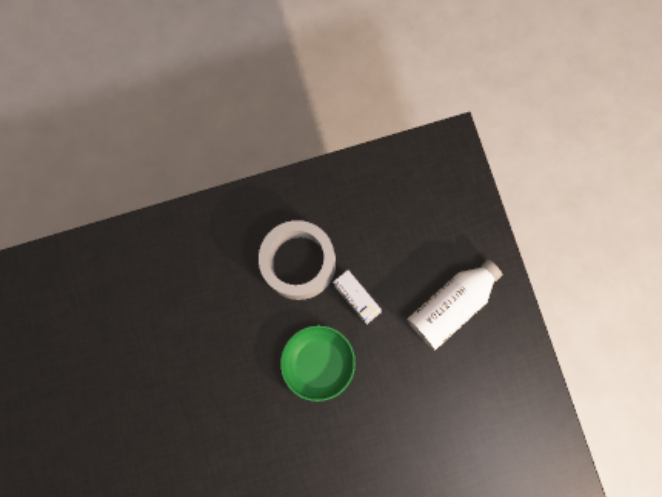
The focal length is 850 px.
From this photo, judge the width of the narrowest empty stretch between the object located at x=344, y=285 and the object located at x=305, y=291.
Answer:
roughly 0.009 m
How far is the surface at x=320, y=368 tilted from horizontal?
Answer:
roughly 0°
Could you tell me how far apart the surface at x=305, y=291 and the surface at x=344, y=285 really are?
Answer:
roughly 0.053 m
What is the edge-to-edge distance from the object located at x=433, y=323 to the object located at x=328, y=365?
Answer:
roughly 0.085 m
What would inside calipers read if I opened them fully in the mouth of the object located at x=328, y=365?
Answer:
roughly 0.097 m
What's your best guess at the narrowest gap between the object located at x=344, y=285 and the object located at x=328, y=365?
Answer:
roughly 0.034 m
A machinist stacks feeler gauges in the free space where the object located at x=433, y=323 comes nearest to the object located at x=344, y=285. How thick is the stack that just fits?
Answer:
roughly 0.038 m
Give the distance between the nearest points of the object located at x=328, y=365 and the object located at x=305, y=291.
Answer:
roughly 0.042 m
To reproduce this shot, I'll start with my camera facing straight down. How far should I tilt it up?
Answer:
roughly 11°
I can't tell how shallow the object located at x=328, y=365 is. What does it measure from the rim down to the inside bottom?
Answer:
roughly 0.026 m
